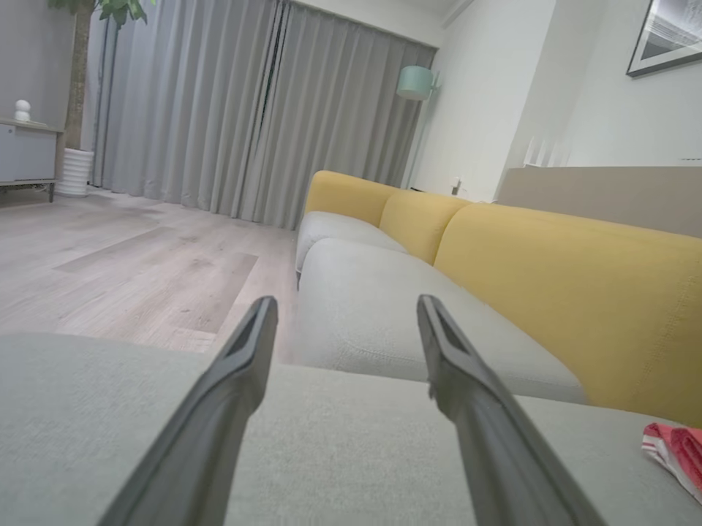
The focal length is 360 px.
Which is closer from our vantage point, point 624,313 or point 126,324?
point 624,313

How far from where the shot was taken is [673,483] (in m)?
0.363

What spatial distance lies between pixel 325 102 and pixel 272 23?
0.818m

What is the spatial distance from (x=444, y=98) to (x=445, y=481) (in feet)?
10.481

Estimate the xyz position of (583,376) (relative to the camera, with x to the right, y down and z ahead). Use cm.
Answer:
(51.5, 25.2, 77.7)

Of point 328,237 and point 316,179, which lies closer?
point 328,237

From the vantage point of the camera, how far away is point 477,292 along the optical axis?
50.80 inches

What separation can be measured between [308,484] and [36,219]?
243.0cm

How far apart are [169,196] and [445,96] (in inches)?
106.07

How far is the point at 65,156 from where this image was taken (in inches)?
98.79

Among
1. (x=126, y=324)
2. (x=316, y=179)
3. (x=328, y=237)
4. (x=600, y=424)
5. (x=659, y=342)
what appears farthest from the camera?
(x=316, y=179)

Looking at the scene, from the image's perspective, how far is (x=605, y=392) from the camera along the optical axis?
2.380ft

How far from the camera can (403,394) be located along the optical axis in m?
0.426

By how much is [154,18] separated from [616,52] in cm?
350.9

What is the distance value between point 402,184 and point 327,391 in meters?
3.509

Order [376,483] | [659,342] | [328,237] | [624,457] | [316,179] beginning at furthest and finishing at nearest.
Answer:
1. [316,179]
2. [328,237]
3. [659,342]
4. [624,457]
5. [376,483]

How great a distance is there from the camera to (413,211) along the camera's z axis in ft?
7.103

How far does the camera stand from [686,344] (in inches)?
25.59

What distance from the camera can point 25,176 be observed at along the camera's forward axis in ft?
6.722

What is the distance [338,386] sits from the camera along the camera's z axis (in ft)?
1.352

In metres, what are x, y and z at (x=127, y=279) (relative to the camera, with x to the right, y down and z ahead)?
(-0.931, 0.068, 1.452)

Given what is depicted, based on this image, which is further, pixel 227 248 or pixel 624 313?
pixel 227 248

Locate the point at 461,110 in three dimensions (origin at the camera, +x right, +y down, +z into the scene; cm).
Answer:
(79.2, -110.3, 262.8)
